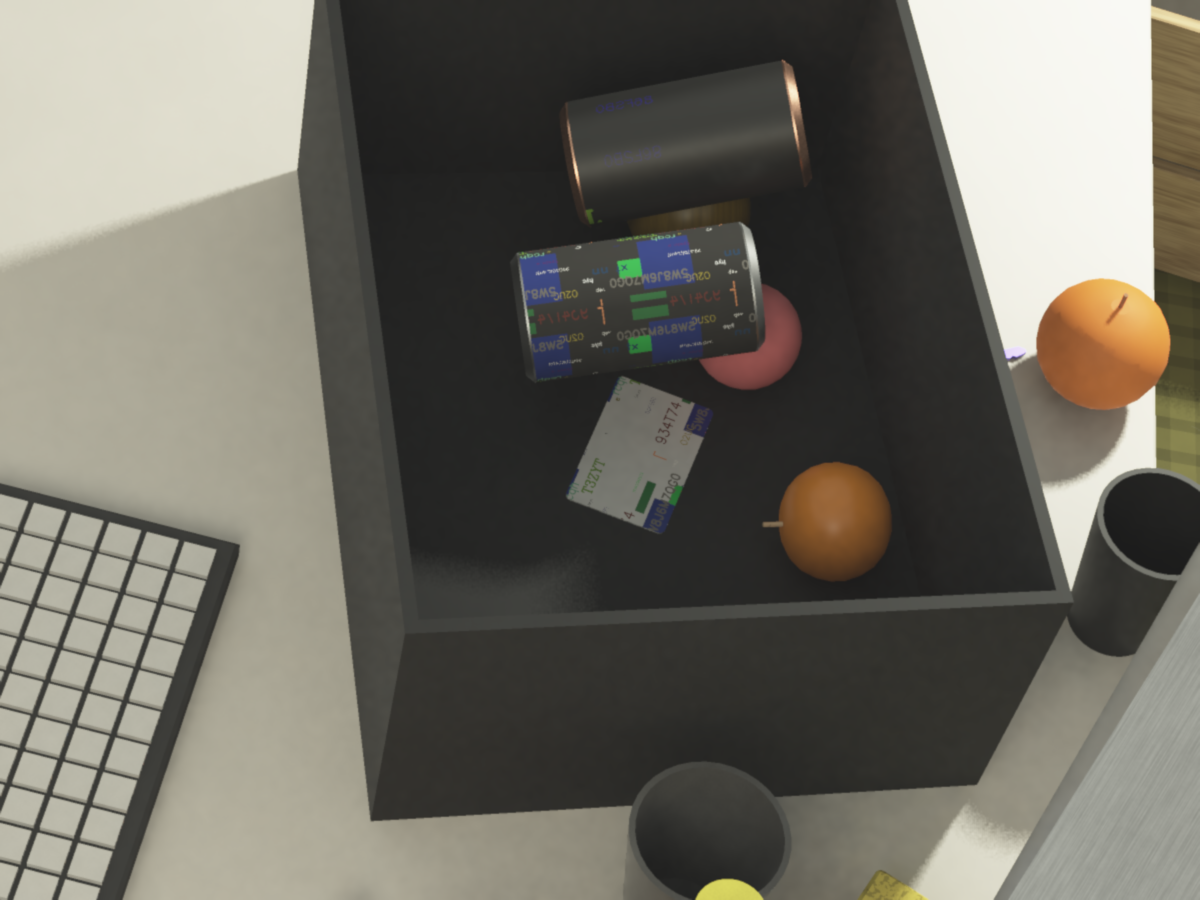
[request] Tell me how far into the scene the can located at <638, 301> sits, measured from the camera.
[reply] 1.45 m.
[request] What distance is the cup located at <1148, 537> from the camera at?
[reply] 1.49 m.
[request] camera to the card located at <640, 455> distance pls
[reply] 1.52 m.
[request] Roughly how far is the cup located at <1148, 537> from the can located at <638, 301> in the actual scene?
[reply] 0.29 m.
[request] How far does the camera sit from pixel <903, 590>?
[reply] 1.49 m.
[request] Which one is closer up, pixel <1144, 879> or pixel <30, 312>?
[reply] Pixel <1144, 879>.
